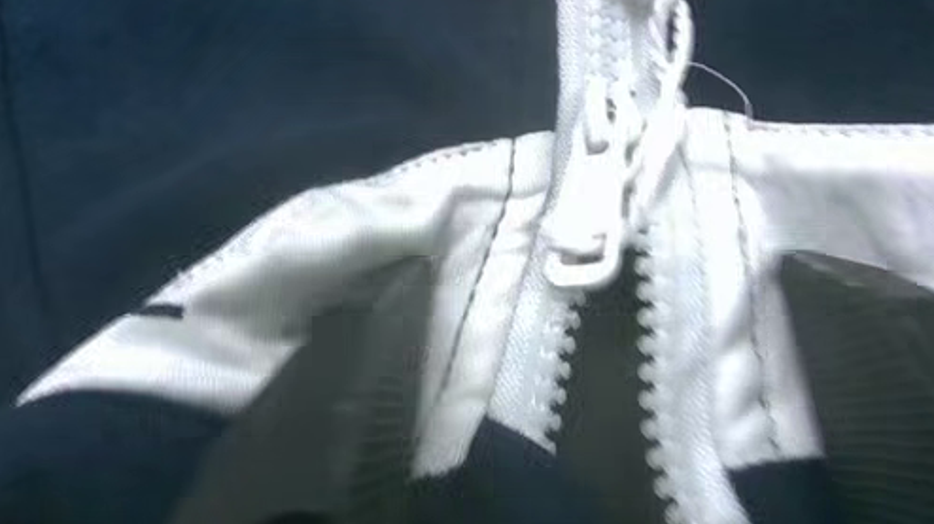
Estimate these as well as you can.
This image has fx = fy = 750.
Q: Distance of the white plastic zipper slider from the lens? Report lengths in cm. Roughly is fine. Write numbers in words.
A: ten centimetres
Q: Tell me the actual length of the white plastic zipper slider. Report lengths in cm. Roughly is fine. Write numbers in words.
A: three centimetres
